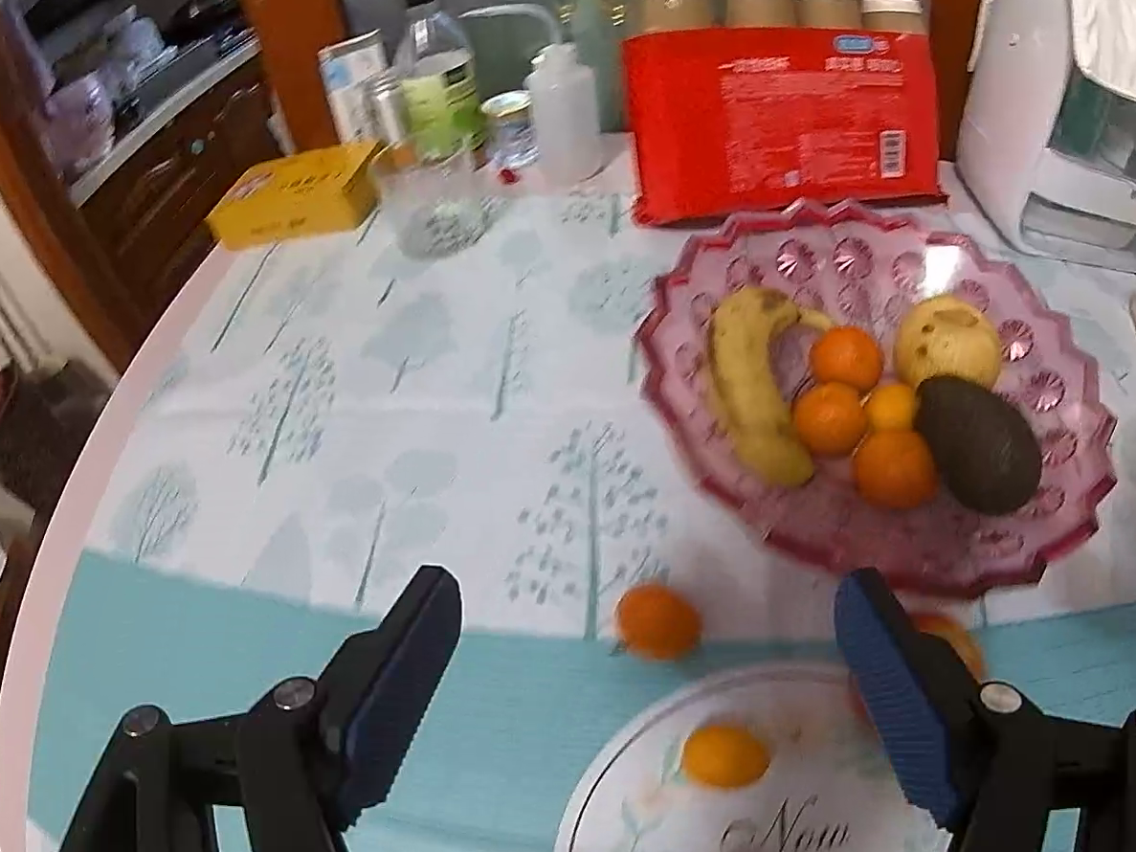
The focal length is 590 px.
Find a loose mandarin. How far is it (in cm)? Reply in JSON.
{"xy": [659, 622], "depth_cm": 24.3}
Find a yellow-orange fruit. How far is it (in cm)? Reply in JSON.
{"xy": [726, 756], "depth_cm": 21.5}
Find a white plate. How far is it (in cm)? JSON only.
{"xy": [616, 809], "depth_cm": 22.3}
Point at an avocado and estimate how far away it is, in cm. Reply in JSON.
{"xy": [980, 444], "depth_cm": 25.1}
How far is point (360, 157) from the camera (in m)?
0.493
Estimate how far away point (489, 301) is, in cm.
42.1
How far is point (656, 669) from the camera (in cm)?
26.4
